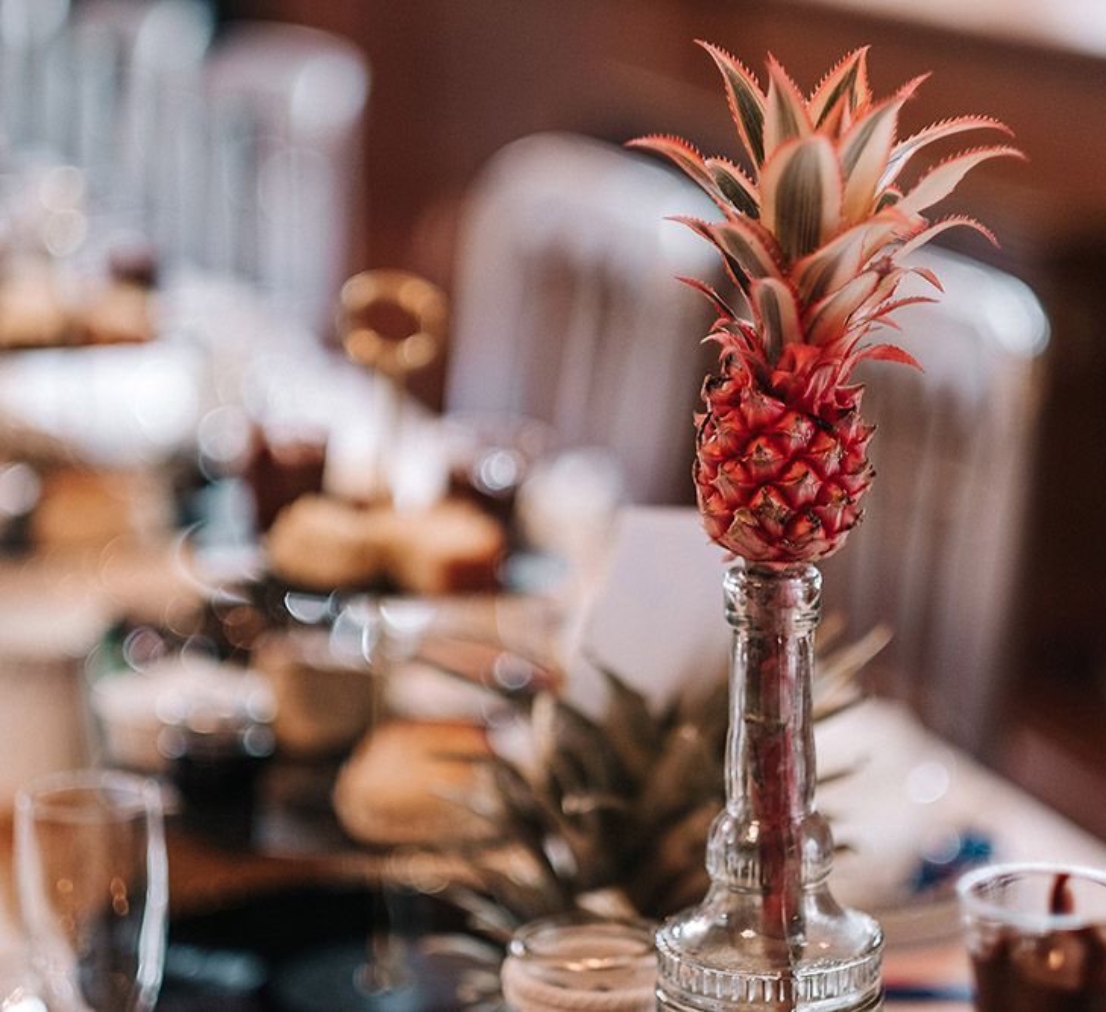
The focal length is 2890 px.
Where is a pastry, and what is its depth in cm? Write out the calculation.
Pixel: (413, 785)
Edges: (336, 809), (489, 754)
Size in pixels = sqrt((489 - 336)^2 + (809 - 754)^2) = 163 px
Actual size ≈ 7.4 cm
Depth = focal length * actual size / size in pixels = 2890 * 7.4 / 163 = 131.2 cm
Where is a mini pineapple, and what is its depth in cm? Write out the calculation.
Pixel: (809, 298)
Edges: (763, 562), (845, 56)
Size in pixels = sqrt((845 - 763)^2 + (562 - 56)^2) = 513 px
Actual size ≈ 16.2 cm
Depth = focal length * actual size / size in pixels = 2890 * 16.2 / 513 = 91.3 cm
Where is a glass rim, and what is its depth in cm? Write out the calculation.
Pixel: (85, 782)
Edges: (15, 795), (160, 789)
Size in pixels = sqrt((160 - 15)^2 + (795 - 789)^2) = 145 px
Actual size ≈ 5.5 cm
Depth = focal length * actual size / size in pixels = 2890 * 5.5 / 145 = 109.6 cm
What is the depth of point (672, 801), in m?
1.088
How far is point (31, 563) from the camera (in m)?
1.873
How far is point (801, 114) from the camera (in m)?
0.889
